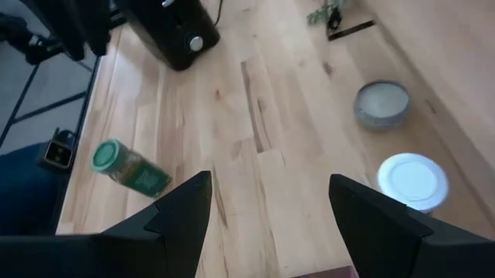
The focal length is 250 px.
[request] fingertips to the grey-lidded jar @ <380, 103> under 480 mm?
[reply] Yes
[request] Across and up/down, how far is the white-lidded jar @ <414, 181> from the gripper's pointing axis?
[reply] Right by 110 mm / down by 36 mm
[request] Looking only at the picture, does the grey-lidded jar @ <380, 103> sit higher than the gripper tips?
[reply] Yes
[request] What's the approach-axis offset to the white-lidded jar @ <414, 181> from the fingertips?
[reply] Around 63 mm
